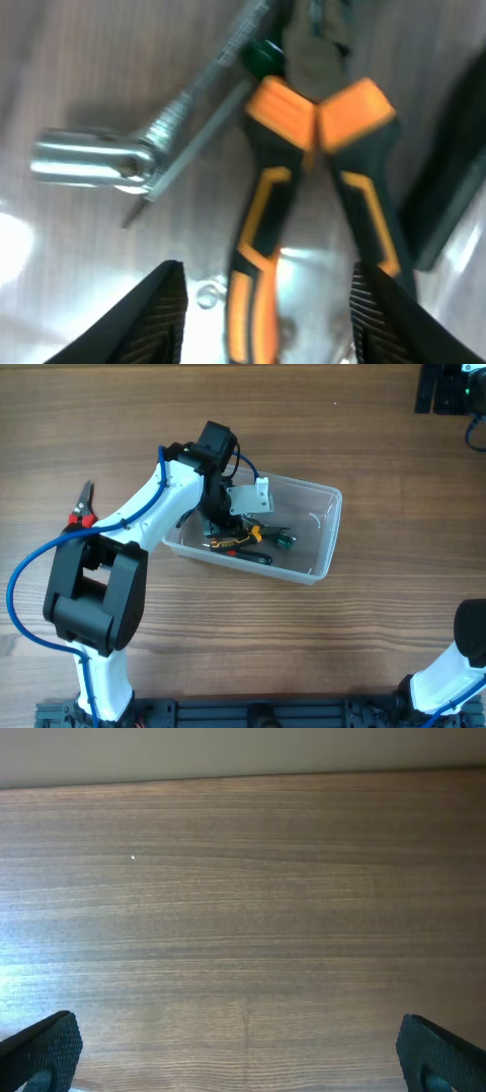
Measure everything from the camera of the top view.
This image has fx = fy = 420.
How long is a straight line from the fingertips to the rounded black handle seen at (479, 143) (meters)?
0.073

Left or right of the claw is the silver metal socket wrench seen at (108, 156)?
left

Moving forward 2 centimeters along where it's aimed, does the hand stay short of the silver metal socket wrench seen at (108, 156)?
yes

